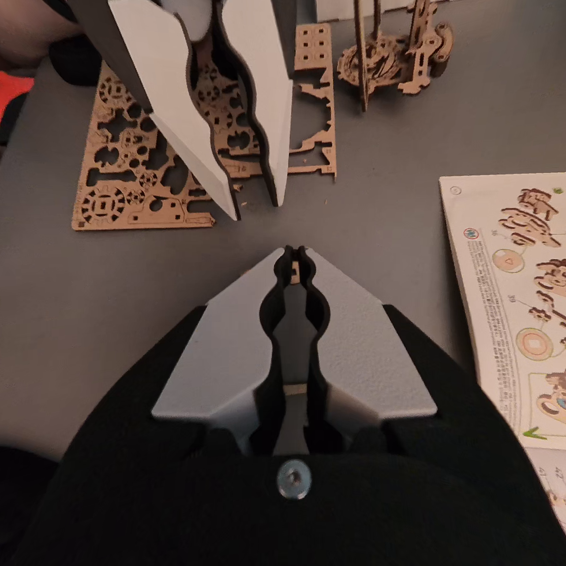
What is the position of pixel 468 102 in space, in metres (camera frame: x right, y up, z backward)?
(0.131, 0.127, -0.197)

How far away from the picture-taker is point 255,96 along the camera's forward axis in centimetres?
14.4

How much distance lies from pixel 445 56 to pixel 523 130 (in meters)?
0.071

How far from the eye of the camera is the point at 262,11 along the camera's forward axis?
5.24 inches

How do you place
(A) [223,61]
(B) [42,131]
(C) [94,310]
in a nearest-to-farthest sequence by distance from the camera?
1. (A) [223,61]
2. (C) [94,310]
3. (B) [42,131]

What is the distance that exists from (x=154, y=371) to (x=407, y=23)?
12.24 inches

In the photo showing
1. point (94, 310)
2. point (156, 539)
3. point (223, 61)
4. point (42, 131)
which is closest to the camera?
point (156, 539)

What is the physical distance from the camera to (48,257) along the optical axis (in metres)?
0.214

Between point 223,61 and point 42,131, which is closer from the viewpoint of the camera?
point 223,61

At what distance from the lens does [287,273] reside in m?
0.126

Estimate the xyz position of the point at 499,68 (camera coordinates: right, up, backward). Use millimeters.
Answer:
(158, 156, -201)

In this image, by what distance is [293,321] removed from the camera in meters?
0.171

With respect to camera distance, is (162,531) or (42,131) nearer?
(162,531)

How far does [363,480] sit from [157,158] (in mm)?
239

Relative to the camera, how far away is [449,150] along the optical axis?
0.188 metres

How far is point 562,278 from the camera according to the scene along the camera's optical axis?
0.466 ft

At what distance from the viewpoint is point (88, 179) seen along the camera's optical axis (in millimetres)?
219

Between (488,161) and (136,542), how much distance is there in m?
0.236

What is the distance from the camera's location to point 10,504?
0.482ft

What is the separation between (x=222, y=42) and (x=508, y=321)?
7.49 inches

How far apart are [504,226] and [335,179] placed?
4.12 inches

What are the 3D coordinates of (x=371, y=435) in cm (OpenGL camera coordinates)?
(1.8, -3.1, -5.9)
